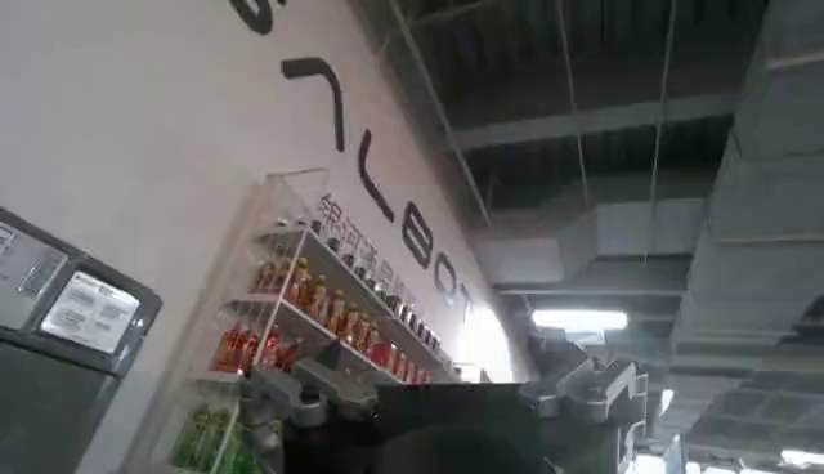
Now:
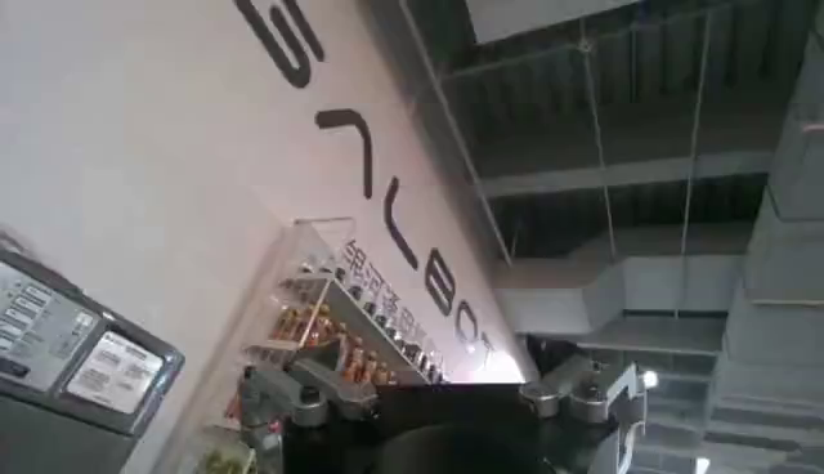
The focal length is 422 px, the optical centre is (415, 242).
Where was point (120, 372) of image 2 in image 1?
[96, 313]
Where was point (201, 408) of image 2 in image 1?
[185, 364]
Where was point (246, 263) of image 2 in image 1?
[219, 219]
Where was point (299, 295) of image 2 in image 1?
[276, 249]
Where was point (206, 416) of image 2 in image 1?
[192, 369]
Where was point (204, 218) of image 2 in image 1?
[170, 173]
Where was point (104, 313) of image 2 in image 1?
[72, 253]
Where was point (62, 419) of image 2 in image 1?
[40, 357]
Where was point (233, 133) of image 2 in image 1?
[194, 83]
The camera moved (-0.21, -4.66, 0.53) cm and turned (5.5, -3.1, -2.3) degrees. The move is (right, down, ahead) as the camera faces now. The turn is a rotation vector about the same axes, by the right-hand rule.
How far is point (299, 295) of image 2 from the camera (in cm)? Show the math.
Match in image 1: (276, 249)
Lens distortion: small
Without the rotation = (276, 249) rotated by (-5.5, 3.1, 2.3) degrees = (299, 284)
Parallax in y = 284 - 295 = -11 px
Pixels from centre = 284 - 242 = 42 px
Depth = (focal length × move down - pixels from centre × move ahead) / parallax = (422 × (-4.66) - 42 × 0.53) / (-11) = (-1966.52 - 22.26) / (-11) = -1988.78 / (-11) = 180.8 cm
